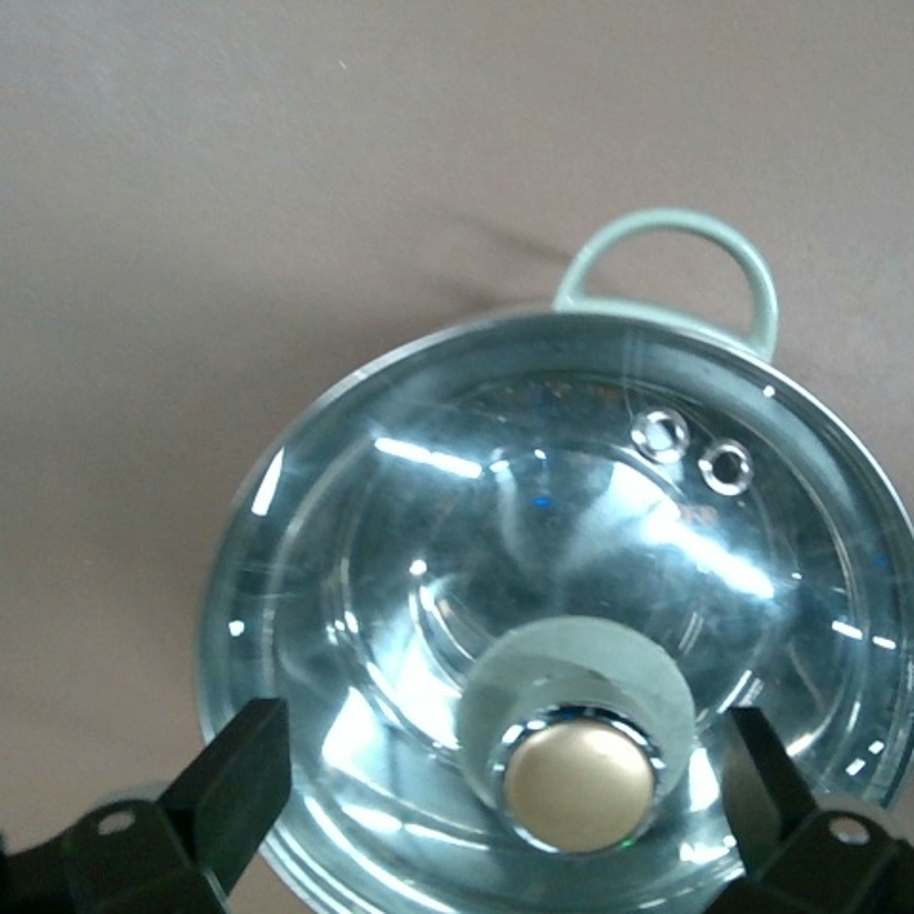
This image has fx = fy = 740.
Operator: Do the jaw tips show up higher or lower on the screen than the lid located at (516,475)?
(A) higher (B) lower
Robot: (B)
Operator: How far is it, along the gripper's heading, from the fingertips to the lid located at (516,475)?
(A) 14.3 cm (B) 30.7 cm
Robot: (A)
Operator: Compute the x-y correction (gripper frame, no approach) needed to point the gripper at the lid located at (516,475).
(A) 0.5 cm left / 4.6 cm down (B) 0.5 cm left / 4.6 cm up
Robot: (B)
